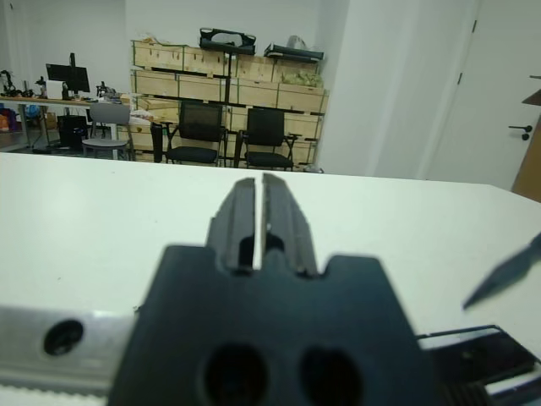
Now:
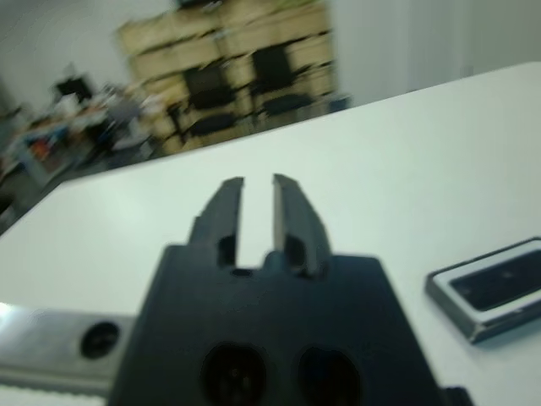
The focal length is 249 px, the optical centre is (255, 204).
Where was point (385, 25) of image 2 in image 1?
[365, 126]
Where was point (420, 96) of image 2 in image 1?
[387, 183]
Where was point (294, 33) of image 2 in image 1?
[291, 105]
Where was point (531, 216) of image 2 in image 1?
[483, 307]
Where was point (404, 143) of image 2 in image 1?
[369, 214]
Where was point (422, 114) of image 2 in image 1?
[387, 197]
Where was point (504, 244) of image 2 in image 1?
[458, 327]
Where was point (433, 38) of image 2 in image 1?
[400, 148]
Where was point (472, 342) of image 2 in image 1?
out of view
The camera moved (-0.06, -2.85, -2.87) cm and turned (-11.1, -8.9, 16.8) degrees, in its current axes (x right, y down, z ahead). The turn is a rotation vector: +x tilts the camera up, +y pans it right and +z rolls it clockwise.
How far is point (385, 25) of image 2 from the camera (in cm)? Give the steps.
Match in image 1: (365, 126)
Lens distortion: small
With the camera's turn undone = (365, 126) rotated by (11.1, 8.9, -16.8) degrees = (388, 18)
Disparity in y = 18 - 25 = -7 px, too small to triangulate
Depth ≈ 220.1 cm
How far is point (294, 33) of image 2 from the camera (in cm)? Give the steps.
Match in image 1: (291, 105)
Lens distortion: small
With the camera's turn undone = (291, 105) rotated by (11.1, 8.9, -16.8) degrees = (295, 27)
Disparity in y = 27 - 33 = -6 px, too small to triangulate
Depth ≈ 225.1 cm
